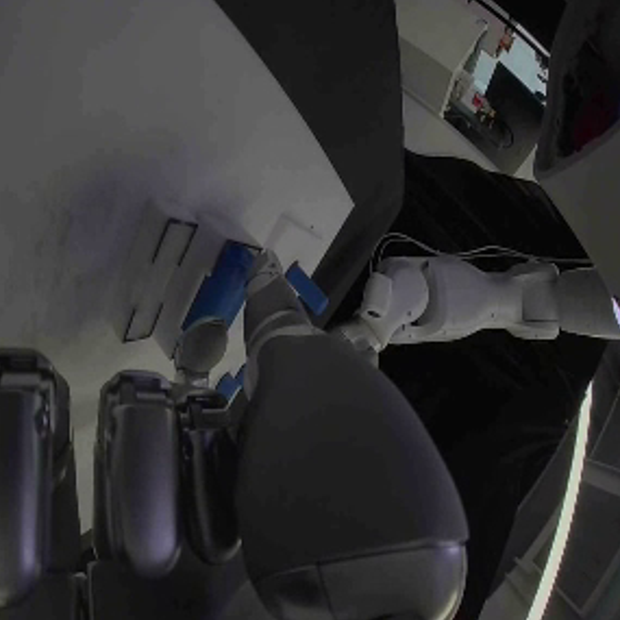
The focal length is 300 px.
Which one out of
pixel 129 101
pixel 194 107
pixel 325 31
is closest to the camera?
pixel 129 101

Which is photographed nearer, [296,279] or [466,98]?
[296,279]

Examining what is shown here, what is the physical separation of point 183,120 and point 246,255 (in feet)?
0.210

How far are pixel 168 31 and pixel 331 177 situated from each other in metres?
0.191

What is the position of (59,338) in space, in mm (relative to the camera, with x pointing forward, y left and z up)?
(93, 104, -7)

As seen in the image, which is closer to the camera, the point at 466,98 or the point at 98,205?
the point at 98,205

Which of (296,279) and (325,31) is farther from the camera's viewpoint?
(296,279)

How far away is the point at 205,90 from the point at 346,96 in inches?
5.12

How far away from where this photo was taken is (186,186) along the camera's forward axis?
11.7cm

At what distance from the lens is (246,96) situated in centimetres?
11.9

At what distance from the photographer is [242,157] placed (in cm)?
13.9

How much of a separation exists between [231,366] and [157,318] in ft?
0.556

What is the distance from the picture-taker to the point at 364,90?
211 millimetres

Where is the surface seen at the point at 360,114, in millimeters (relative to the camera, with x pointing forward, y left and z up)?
(229, -46, 129)

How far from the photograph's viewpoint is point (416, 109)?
1486 millimetres

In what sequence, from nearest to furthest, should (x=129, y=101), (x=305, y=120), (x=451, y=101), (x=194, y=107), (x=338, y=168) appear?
(x=129, y=101), (x=194, y=107), (x=305, y=120), (x=338, y=168), (x=451, y=101)

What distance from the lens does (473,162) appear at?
140.3 centimetres

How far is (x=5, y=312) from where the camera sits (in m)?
0.064

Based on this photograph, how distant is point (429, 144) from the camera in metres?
1.450

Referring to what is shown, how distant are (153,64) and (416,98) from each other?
1.775m

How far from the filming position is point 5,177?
0.049 meters

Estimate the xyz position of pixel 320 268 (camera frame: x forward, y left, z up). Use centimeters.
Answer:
(39.6, -1.5, 4.4)

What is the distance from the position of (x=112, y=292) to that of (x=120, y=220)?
0.098 ft
